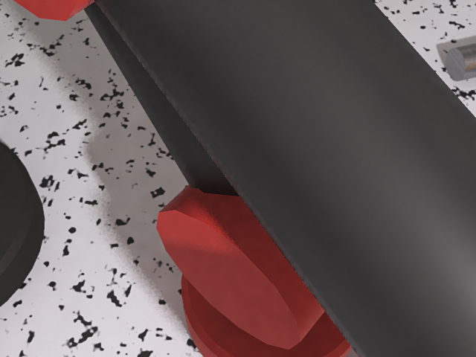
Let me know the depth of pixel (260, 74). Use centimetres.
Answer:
14.4 centimeters
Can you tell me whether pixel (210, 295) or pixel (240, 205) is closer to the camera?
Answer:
pixel (240, 205)
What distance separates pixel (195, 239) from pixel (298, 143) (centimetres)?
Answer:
11.8 centimeters
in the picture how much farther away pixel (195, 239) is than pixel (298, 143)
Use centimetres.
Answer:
10.9 centimeters
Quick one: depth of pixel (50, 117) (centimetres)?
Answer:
45.1 centimeters
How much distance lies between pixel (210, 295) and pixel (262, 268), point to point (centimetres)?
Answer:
7.1 centimeters
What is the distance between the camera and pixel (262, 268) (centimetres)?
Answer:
22.5 centimeters
